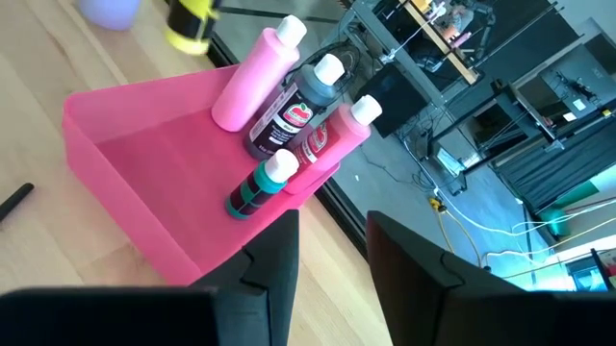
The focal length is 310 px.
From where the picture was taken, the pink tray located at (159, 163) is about 0.329 m away.
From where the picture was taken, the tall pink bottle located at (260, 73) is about 0.353 m away.
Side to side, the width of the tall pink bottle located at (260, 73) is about 0.044 m.
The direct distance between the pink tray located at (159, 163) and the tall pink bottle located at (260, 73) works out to 0.148 m.
